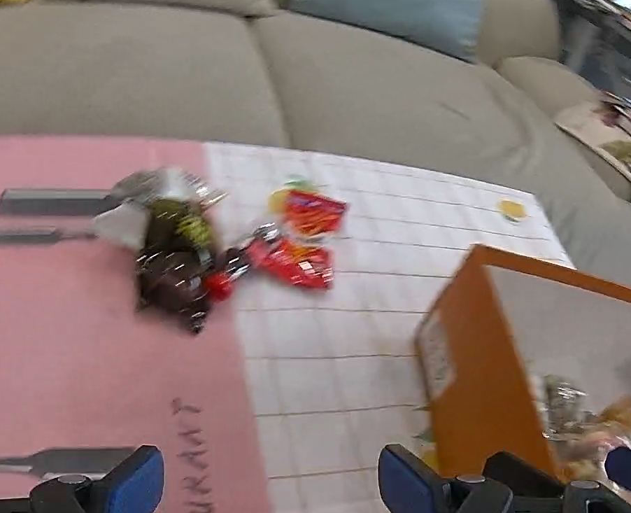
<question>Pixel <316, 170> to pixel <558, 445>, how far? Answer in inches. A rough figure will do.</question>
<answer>15</answer>
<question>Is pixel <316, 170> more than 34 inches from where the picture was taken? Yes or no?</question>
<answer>No</answer>
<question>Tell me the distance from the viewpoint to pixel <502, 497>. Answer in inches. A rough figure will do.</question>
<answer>3</answer>
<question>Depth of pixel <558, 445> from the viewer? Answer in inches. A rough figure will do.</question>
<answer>15</answer>
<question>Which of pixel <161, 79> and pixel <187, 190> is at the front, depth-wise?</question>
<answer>pixel <187, 190></answer>
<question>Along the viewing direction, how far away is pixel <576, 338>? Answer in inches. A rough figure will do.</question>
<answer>18</answer>
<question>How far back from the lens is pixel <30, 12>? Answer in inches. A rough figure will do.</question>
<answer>28</answer>
